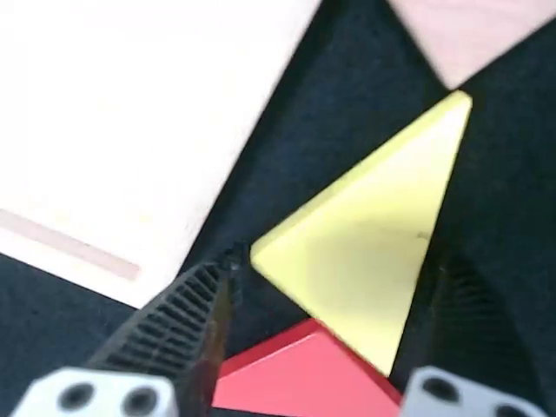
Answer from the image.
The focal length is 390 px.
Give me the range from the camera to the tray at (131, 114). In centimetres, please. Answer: About 10.8 centimetres.
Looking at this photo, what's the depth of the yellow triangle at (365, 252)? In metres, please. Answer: About 0.122 metres.
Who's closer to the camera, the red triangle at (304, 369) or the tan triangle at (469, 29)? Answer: The tan triangle.
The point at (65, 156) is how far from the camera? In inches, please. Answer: About 4.6 inches.
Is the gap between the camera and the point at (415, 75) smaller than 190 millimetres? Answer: Yes.
